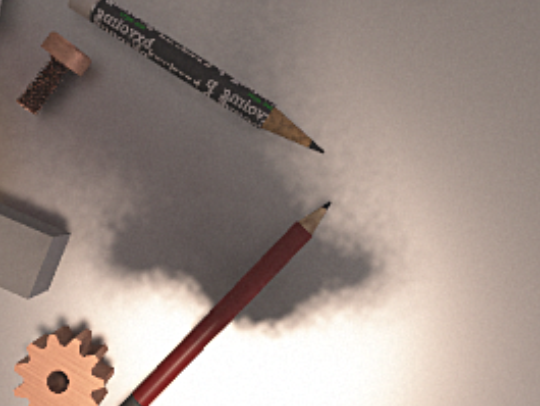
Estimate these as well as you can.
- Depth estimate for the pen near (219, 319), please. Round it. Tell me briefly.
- Estimated at 30 centimeters.
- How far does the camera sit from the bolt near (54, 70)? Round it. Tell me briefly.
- Depth: 29 centimeters.
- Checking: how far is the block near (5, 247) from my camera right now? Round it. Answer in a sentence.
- It's about 28 centimeters away.
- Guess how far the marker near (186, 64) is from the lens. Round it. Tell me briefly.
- 30 centimeters.
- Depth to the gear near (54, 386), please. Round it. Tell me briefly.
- 30 centimeters or so.
